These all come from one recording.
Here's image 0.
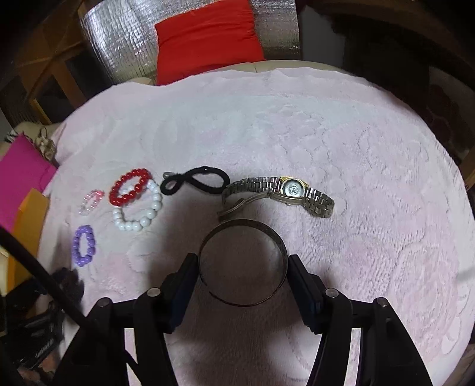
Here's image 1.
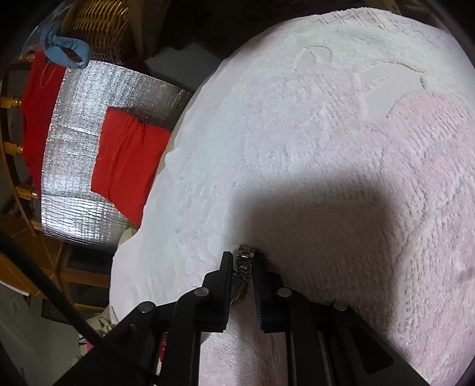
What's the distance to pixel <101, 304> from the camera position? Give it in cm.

84.0cm

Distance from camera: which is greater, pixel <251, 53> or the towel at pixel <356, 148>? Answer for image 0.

pixel <251, 53>

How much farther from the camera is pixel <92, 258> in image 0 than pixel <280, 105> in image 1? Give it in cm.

3.2cm

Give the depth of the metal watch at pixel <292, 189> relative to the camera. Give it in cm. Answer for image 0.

14.9cm

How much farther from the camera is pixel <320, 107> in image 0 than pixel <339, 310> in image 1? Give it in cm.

14.1cm

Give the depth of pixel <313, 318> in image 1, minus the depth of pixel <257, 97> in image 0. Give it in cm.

-17.2cm

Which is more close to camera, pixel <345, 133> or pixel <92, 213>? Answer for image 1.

pixel <345, 133>

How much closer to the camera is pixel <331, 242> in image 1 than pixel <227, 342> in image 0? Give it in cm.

2.1cm

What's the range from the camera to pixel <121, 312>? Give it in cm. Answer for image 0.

6.1cm

